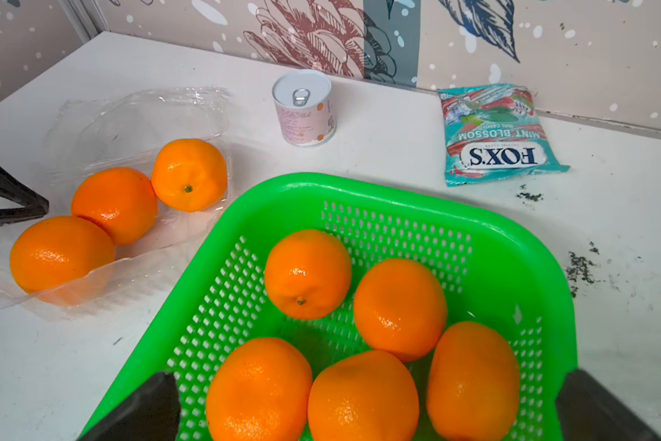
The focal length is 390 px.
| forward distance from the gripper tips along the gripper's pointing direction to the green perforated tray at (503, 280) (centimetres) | 17.6 |
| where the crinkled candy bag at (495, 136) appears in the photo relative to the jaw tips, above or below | above |
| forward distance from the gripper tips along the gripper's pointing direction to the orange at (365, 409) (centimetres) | 9.3 |
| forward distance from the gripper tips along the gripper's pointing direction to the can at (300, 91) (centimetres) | 40.8 |
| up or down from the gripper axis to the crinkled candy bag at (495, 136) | down |
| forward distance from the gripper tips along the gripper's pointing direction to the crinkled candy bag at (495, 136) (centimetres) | 36.5 |
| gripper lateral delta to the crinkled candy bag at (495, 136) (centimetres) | right by 14.7 |
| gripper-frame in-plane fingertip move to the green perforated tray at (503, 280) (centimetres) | right by 10.6, then down by 12.3 |
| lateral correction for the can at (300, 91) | left |
